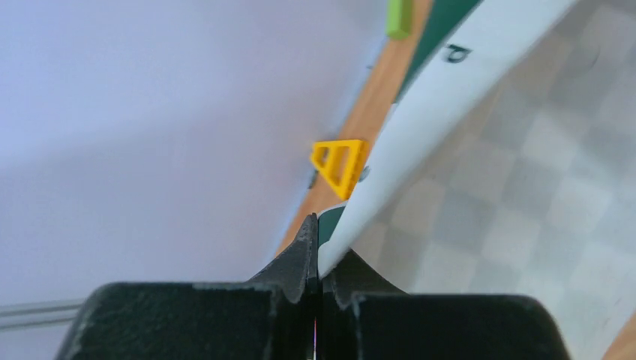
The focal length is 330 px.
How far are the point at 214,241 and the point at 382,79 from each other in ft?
1.38

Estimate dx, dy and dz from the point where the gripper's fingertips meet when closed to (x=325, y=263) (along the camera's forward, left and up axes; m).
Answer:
(-0.060, -0.002, -0.005)

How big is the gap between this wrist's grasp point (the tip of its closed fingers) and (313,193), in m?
0.45

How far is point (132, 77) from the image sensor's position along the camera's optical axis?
1.287ft

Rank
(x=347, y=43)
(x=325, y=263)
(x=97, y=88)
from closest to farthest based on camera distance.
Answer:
1. (x=325, y=263)
2. (x=97, y=88)
3. (x=347, y=43)

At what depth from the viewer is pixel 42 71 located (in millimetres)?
355

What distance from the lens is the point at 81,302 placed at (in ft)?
1.87

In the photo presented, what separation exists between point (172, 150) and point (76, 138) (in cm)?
11.4

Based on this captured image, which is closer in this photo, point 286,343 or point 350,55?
point 286,343

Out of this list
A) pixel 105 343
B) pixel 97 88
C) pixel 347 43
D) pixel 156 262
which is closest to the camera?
pixel 105 343

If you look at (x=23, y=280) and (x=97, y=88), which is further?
(x=23, y=280)

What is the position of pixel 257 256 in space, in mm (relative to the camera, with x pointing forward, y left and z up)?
(695, 142, -158)

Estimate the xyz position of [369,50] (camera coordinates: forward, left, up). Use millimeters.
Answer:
(499, -70, 204)

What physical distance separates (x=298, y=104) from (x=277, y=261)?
1.453 feet

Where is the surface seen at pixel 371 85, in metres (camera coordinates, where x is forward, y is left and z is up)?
(0.497, -0.073, 0.150)

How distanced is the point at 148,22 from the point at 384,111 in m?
0.32

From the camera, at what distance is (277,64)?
45.6 centimetres

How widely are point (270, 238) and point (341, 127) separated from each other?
0.28 m

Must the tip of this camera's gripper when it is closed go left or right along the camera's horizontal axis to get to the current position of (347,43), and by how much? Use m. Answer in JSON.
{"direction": "right", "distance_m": 0.036}

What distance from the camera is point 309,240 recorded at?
0.11 meters

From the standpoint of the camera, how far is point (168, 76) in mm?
408

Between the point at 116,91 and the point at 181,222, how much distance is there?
243mm

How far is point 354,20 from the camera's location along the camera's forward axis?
461mm

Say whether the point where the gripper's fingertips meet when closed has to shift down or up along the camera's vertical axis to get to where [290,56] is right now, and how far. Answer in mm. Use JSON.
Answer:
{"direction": "up", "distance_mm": 196}

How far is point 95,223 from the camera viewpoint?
0.49 meters

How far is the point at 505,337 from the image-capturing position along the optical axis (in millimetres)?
31

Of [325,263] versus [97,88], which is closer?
[325,263]
